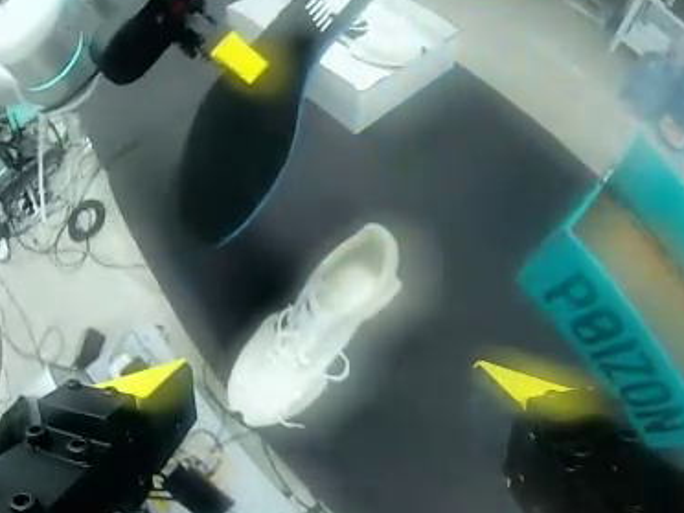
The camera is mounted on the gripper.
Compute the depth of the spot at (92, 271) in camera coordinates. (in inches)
Approximately 52.0 in.
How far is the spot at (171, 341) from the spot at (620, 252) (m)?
1.296 m or so.
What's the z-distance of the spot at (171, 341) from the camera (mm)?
Roughly 1226 mm from the viewpoint.
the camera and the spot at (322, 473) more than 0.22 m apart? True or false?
True.
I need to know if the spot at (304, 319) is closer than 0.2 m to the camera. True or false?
False.
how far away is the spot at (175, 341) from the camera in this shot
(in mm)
Roughly 1229 mm.
